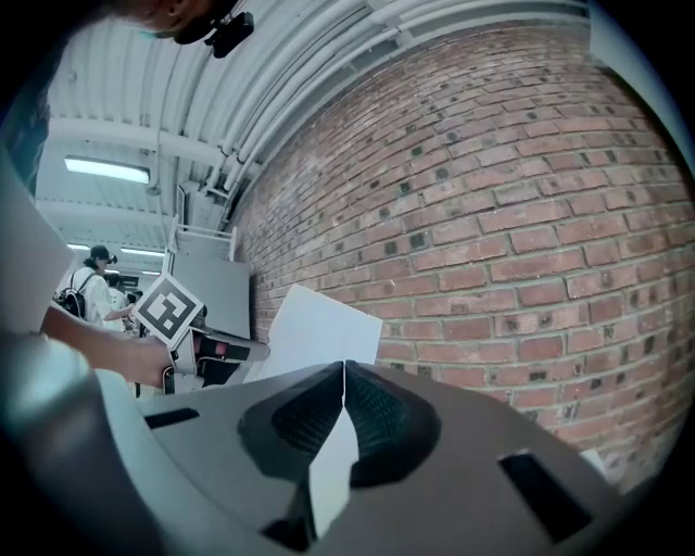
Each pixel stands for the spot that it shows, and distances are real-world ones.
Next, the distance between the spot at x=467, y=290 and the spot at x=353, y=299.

Around 330mm

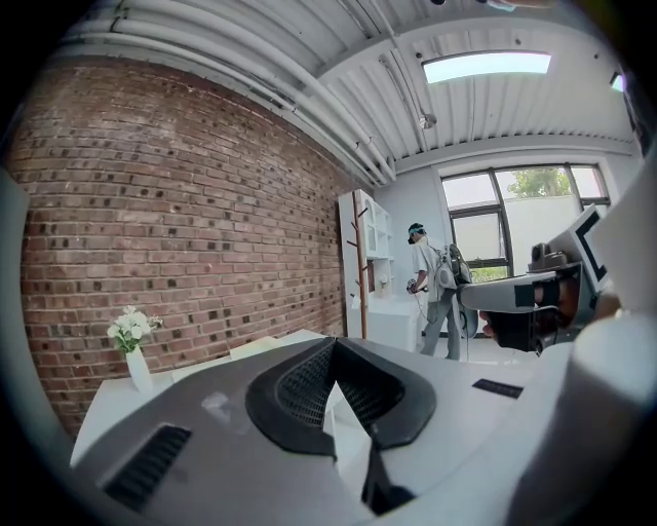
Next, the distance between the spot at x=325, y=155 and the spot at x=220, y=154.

Around 1169mm

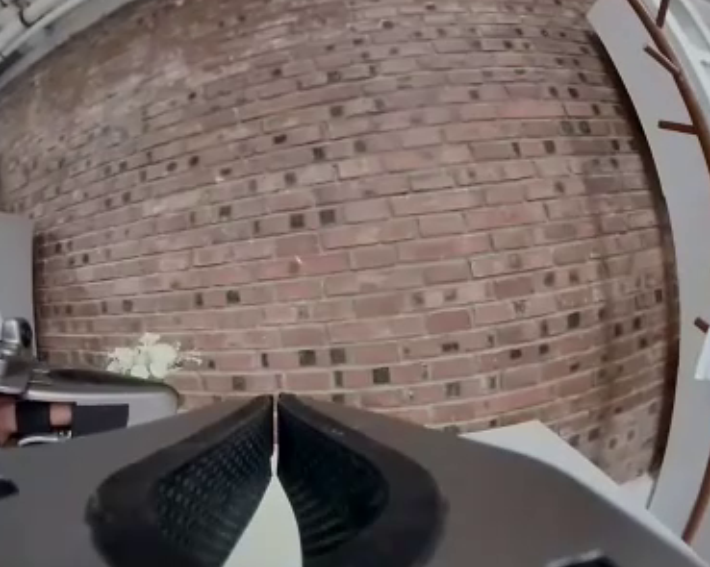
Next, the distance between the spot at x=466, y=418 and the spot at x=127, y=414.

Around 770mm

